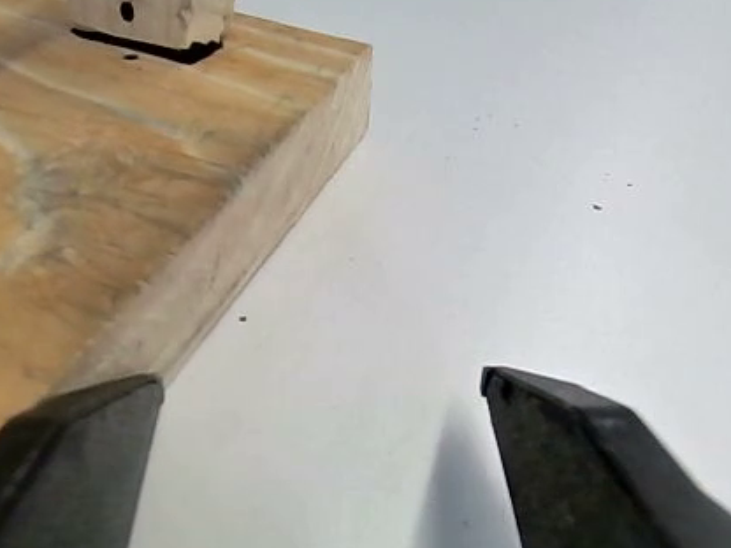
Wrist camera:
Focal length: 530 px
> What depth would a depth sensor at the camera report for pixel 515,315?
13.2 centimetres.
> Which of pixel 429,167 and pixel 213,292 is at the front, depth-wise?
Pixel 213,292.
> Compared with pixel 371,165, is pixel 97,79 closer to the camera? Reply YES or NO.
YES.
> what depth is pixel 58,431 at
6.5 centimetres.
